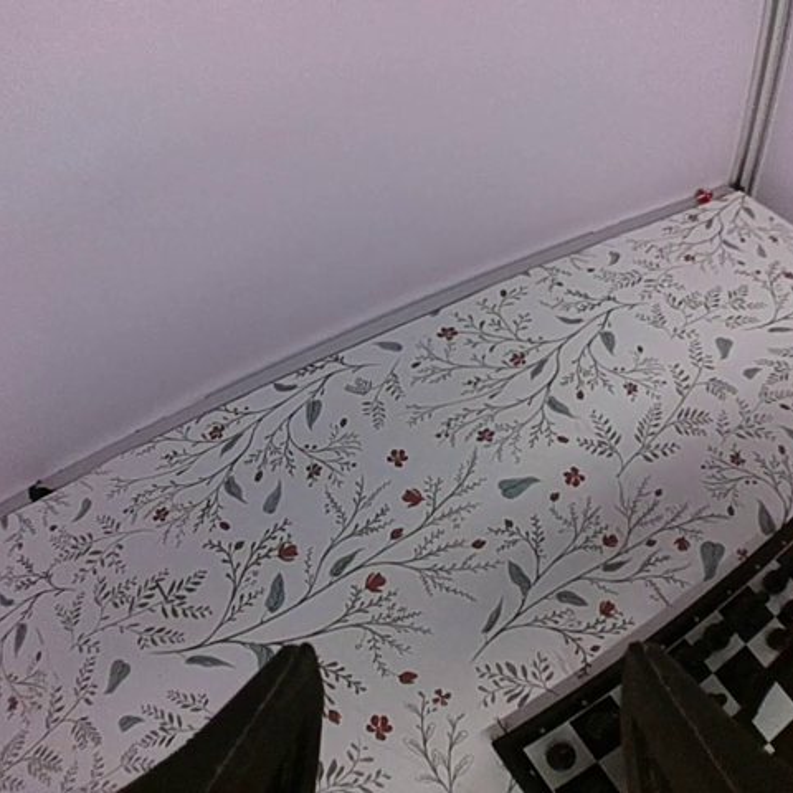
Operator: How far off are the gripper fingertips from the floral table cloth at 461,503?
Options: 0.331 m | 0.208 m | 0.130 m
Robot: 0.331 m
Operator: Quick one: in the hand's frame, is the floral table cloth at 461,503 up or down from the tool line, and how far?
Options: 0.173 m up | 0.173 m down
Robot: 0.173 m down
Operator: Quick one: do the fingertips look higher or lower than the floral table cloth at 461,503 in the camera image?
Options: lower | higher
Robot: lower
